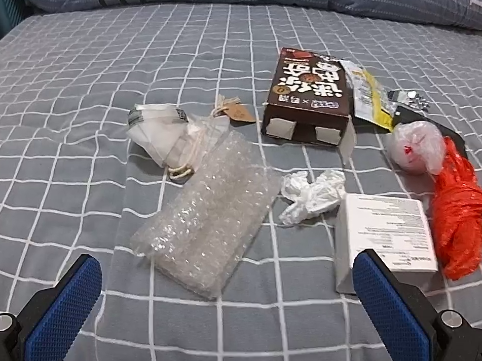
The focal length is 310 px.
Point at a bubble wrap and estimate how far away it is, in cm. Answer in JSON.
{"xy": [198, 236], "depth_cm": 23.7}
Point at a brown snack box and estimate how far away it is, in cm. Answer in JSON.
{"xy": [308, 96], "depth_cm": 32.7}
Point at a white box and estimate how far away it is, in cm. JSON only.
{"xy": [387, 225], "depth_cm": 21.1}
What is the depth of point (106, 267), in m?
0.23
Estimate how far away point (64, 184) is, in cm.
29.7
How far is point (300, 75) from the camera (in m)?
0.36
